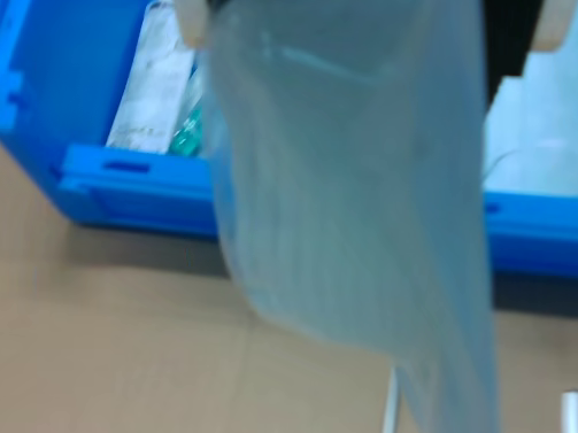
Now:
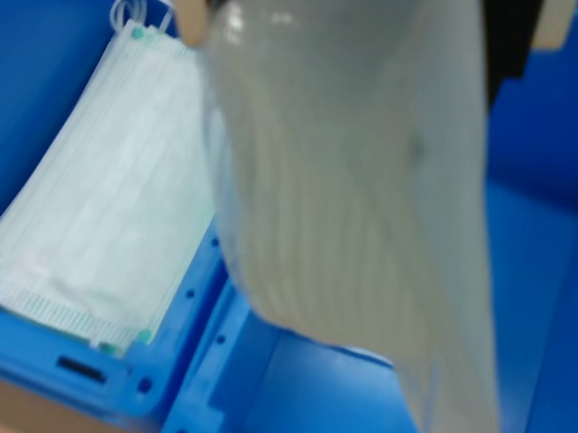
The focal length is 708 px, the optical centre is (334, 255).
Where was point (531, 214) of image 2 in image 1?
out of view
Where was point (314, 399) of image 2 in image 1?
out of view
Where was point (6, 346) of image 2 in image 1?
[572, 219]
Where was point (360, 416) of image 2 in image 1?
out of view
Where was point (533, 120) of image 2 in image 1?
out of view
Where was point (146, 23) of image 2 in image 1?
out of view
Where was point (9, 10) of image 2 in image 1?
out of view
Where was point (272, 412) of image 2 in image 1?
out of view
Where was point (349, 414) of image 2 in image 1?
out of view
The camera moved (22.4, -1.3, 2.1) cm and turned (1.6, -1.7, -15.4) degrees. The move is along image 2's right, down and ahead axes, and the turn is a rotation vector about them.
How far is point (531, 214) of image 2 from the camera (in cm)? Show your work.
Match in image 1: out of view, so can't triangulate
Depth ≈ 40.0 cm
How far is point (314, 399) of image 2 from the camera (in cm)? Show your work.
Match in image 1: out of view, so can't triangulate
Depth ≈ 32.4 cm
